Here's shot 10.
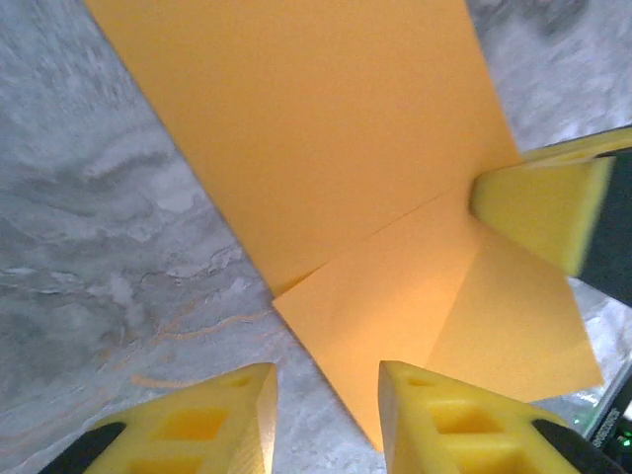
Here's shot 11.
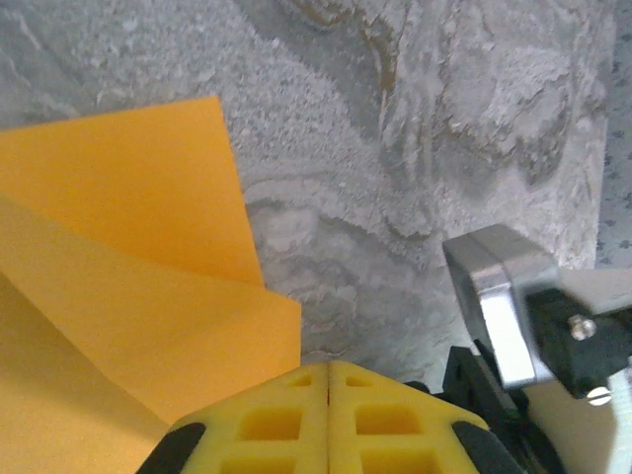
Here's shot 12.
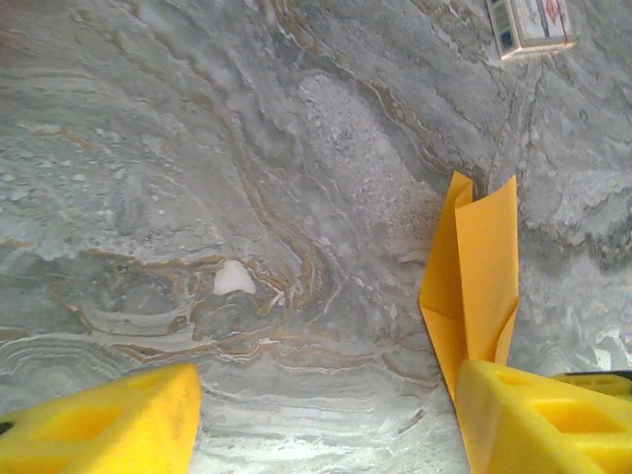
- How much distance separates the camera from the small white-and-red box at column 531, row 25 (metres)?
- 0.311 meters
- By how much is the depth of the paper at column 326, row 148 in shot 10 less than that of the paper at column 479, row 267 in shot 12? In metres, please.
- 0.114 meters
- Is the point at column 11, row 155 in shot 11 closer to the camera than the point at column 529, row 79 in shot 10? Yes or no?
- yes
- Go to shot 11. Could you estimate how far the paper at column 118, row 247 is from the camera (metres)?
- 0.104 meters
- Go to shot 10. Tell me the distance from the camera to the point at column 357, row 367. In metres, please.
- 0.156 meters
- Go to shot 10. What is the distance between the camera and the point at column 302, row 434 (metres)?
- 0.151 meters
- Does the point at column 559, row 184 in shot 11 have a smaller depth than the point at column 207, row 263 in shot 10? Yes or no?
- no
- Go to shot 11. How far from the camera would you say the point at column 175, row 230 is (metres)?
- 0.114 meters
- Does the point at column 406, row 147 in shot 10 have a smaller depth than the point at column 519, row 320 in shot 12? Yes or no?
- yes
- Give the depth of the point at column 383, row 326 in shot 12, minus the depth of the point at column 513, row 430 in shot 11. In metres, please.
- 0.108 meters
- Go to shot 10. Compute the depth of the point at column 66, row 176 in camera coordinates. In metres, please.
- 0.102 meters
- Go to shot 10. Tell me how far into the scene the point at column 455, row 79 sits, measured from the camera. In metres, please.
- 0.131 meters
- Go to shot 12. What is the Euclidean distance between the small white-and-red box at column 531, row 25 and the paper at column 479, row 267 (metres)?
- 0.215 meters
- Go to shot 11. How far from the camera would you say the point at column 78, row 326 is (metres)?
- 0.096 meters
